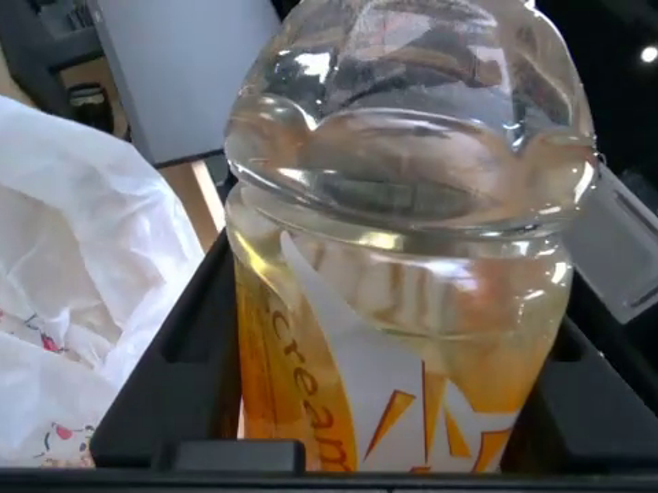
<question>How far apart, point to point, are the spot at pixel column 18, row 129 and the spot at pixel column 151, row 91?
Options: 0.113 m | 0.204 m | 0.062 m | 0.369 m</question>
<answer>0.369 m</answer>
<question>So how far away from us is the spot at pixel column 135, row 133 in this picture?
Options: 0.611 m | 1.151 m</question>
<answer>0.611 m</answer>
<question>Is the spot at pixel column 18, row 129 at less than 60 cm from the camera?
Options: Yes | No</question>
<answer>Yes</answer>
